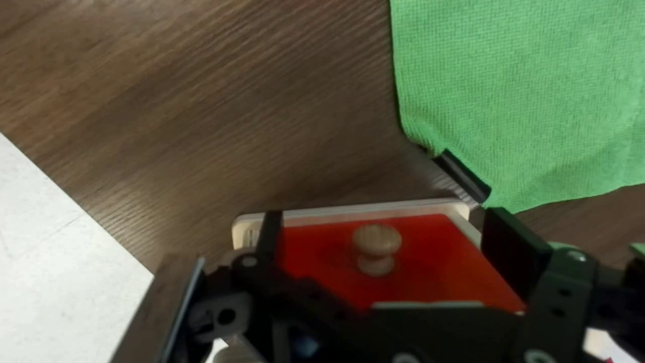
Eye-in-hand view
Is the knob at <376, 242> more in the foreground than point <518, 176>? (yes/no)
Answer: yes
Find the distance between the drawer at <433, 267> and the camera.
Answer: 17.5 cm
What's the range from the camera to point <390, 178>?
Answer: 23.5 cm
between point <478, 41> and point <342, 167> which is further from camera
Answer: point <342, 167>
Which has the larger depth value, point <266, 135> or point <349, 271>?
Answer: point <266, 135>
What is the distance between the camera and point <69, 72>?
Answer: 19.1 cm
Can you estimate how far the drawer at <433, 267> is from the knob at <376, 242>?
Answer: 3.1 cm
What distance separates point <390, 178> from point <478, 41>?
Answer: 9.1 cm
